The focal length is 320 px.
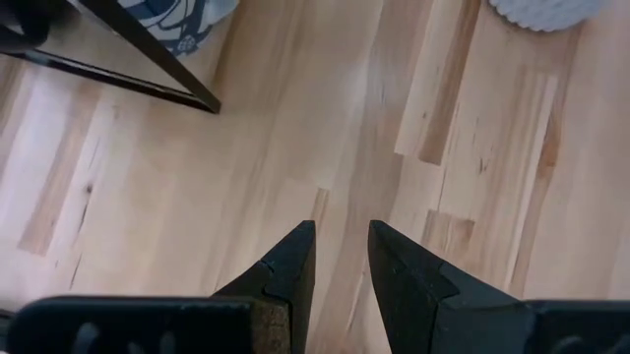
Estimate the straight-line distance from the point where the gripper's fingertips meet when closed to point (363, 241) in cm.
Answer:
17.9

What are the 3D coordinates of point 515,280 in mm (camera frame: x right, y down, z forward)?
(178, 91, 284)

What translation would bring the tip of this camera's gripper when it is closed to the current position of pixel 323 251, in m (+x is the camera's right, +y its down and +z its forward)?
(-0.005, 0.044, 0.171)

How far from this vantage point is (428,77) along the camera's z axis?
0.960ft

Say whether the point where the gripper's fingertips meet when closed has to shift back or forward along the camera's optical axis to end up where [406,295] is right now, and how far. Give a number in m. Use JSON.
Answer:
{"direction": "back", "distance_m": 0.036}

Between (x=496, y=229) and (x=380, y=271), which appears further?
(x=496, y=229)

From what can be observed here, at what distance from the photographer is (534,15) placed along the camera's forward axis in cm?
27.4

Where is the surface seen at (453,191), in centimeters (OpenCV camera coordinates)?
(12.3, 1.0, 28.7)

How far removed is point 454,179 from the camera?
0.29 m

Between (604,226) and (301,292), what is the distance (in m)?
0.34

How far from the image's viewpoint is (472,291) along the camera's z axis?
0.198 ft

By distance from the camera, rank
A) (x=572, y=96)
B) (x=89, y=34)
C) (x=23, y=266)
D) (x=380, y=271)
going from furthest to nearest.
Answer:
(x=572, y=96) > (x=23, y=266) > (x=89, y=34) > (x=380, y=271)

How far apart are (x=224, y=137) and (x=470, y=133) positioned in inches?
8.74

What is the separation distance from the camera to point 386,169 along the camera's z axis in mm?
286

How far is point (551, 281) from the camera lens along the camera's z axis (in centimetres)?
28.5

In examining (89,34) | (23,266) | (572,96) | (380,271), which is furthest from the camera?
(572,96)

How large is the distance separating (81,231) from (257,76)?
0.20m

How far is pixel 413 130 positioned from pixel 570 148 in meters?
0.15

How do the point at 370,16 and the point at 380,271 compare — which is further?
the point at 370,16

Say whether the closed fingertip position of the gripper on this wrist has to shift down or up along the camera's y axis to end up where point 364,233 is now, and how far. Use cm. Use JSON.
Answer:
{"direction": "down", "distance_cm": 2.8}

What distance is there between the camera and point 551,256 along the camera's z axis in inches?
11.26

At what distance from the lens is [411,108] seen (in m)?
0.29

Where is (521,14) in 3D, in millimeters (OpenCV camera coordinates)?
(180, -147, 279)

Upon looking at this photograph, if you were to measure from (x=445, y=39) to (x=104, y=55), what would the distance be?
28.7cm

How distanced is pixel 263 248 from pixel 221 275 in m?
0.04

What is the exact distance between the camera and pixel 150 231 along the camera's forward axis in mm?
276

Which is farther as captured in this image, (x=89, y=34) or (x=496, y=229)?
(x=496, y=229)
